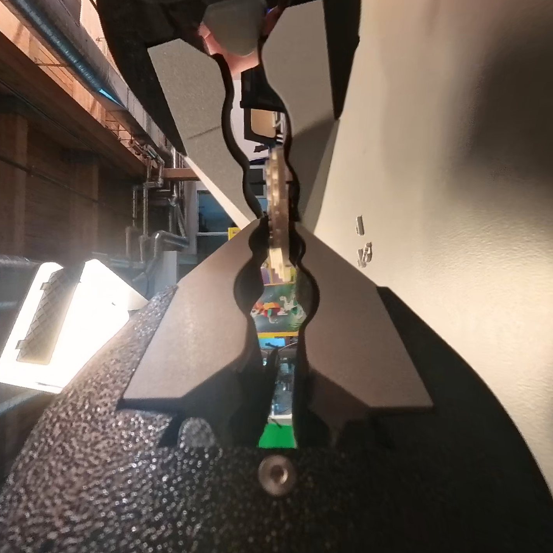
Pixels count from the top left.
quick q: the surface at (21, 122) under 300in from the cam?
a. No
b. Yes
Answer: b
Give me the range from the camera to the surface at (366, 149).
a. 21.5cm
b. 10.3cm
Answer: a
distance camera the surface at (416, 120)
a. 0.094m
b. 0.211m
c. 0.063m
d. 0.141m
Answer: d
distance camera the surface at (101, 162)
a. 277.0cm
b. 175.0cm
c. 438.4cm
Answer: c
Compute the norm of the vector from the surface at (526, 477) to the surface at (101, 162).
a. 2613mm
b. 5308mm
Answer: b
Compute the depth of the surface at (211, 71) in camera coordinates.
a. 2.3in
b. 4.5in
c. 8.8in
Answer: b
